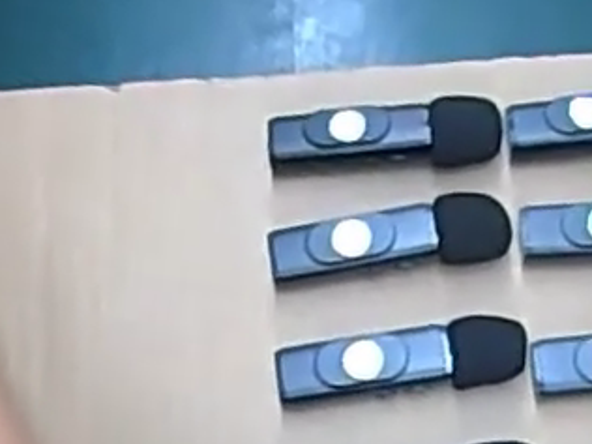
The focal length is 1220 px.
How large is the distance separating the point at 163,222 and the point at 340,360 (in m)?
0.070

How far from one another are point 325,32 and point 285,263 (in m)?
0.080

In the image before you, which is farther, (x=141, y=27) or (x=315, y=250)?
(x=141, y=27)

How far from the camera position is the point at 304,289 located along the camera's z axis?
338mm

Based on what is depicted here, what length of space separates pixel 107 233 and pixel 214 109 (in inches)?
1.85

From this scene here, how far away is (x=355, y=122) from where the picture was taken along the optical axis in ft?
1.123

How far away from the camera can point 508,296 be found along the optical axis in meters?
0.338

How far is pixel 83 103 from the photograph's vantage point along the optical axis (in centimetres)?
36.4

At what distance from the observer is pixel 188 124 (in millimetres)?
356

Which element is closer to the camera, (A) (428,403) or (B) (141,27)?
(A) (428,403)

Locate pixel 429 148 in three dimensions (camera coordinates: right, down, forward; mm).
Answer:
(37, -20, 341)

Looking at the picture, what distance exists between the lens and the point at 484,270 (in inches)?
13.22

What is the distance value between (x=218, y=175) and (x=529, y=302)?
0.095m

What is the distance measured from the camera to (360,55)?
1.205ft

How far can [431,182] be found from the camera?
346mm

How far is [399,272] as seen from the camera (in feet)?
1.105

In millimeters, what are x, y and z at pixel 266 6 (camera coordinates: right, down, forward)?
(-9, -66, 373)

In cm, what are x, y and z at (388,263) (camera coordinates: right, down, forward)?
(2.5, 1.1, 33.0)

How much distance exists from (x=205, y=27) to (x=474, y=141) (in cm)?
9.1

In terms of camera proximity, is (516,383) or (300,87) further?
(300,87)

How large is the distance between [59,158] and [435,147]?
0.358 ft
